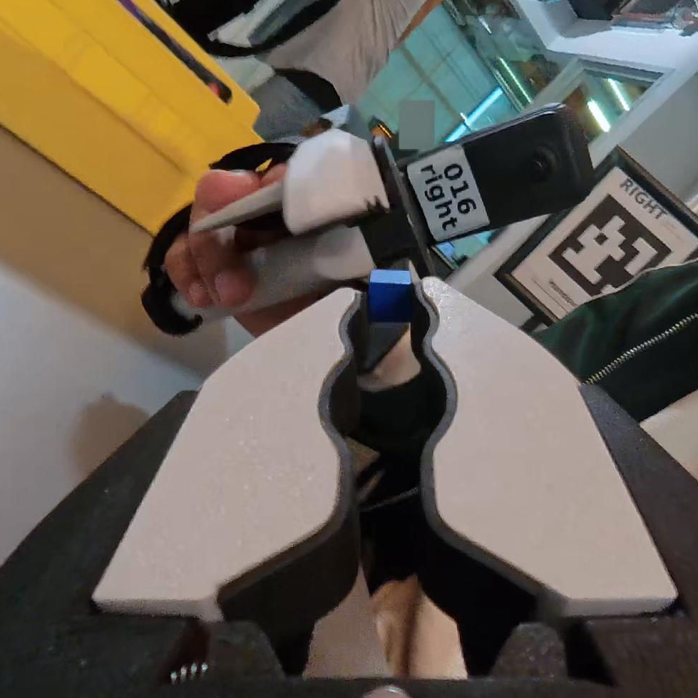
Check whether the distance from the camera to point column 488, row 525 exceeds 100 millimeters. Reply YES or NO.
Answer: NO
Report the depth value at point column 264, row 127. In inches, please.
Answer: I'd estimate 81.0 inches.
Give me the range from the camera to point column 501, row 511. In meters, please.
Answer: It's about 0.073 meters away.
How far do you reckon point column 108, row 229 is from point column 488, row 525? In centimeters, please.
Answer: Somewhere around 35.0 centimeters.
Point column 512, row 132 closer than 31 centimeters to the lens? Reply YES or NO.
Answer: YES
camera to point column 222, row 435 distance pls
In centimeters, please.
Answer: About 8.8 centimeters.
